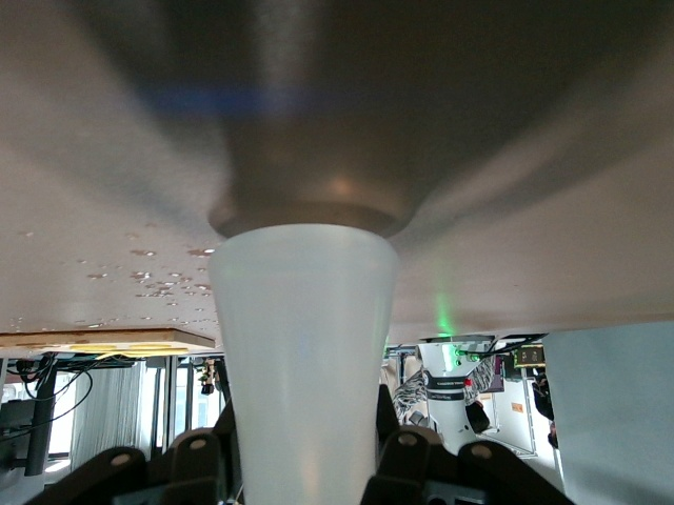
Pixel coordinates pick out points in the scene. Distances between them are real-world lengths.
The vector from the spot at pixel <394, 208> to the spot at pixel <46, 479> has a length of 150.8 cm.
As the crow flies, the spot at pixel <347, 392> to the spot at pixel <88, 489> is 6.8 cm.
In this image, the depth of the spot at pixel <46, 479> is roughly 117.2 cm.
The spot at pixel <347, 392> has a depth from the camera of 12.3 cm.
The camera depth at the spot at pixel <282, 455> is 11.8 cm.
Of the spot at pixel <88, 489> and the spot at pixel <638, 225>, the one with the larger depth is the spot at pixel <638, 225>.
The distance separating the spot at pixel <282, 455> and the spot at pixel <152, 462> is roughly 3.7 cm.
